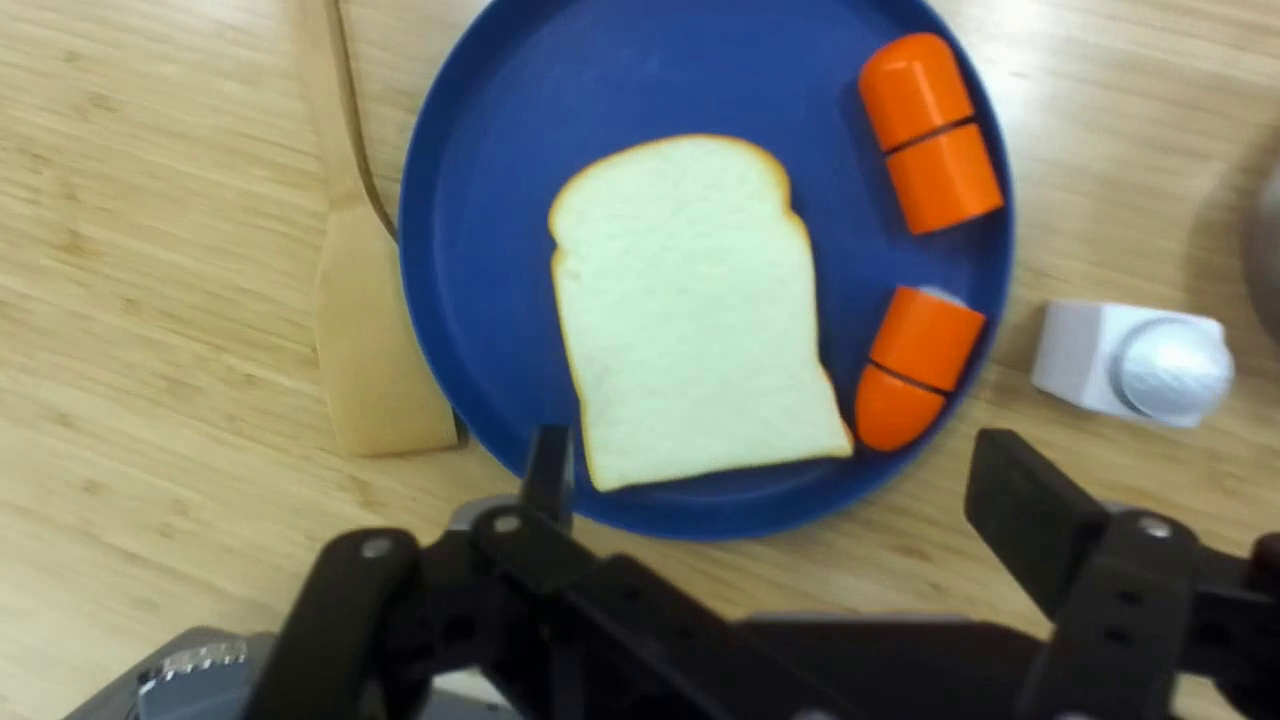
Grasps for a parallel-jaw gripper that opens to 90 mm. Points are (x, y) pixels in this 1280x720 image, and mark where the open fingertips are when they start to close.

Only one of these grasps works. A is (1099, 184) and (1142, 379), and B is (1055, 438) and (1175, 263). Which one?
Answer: B

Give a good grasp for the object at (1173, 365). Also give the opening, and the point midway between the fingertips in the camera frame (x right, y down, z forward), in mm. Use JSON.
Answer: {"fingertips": [[1101, 259], [1148, 449]], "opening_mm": 67, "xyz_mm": [163, -3, 247]}

